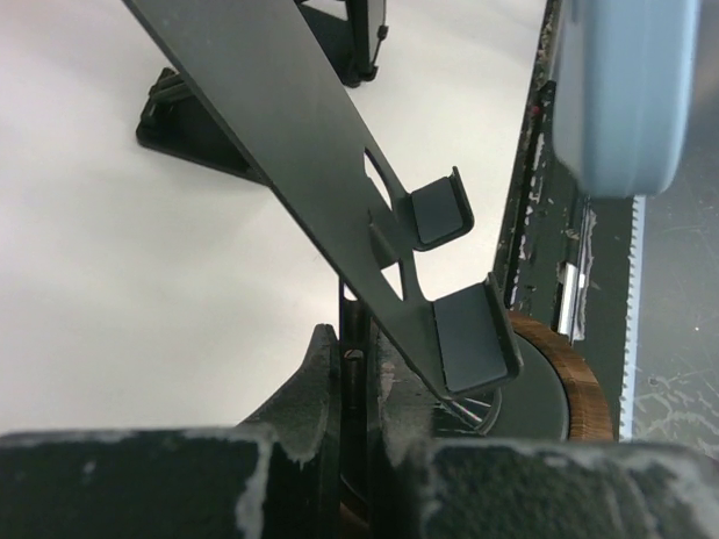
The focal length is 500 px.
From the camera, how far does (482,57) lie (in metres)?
0.52

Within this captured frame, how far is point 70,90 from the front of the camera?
0.39 metres

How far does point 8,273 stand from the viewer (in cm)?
32.9

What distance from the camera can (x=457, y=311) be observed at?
0.10 metres

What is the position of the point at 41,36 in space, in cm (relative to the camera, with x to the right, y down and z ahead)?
(-25.0, -18.3, 39.5)

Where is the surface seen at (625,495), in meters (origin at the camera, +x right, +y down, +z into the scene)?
(0.017, 0.014, 0.032)

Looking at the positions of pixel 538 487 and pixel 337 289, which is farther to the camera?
pixel 337 289

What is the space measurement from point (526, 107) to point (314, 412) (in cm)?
50.6

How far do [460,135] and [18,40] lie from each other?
0.37 m

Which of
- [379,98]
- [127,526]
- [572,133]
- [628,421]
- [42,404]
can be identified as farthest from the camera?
[379,98]

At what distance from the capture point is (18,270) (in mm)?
331

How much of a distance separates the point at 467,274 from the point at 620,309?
0.15m

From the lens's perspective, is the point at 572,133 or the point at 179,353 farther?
the point at 179,353

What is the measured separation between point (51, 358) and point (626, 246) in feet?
1.60

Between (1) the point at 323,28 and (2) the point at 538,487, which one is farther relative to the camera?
(1) the point at 323,28

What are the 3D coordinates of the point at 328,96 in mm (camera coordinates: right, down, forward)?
(-6, -33, 97)

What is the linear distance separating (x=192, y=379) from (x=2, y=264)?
14.5 cm

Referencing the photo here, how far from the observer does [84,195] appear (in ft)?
1.18

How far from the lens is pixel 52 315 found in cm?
32.7

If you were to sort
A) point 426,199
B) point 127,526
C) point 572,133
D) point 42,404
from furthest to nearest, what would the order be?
point 42,404
point 426,199
point 572,133
point 127,526

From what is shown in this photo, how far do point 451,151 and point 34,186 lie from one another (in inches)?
13.30

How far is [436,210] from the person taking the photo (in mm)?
128

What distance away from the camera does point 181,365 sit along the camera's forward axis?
13.27 inches
